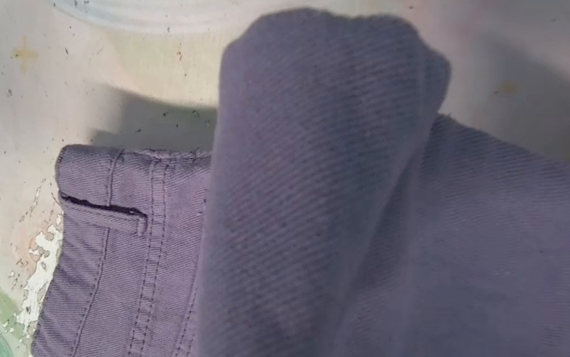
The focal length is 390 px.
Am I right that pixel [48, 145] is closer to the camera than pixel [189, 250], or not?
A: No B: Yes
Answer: A
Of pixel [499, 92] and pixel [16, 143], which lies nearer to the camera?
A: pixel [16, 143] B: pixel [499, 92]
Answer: B
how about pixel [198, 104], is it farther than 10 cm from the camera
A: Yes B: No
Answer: A
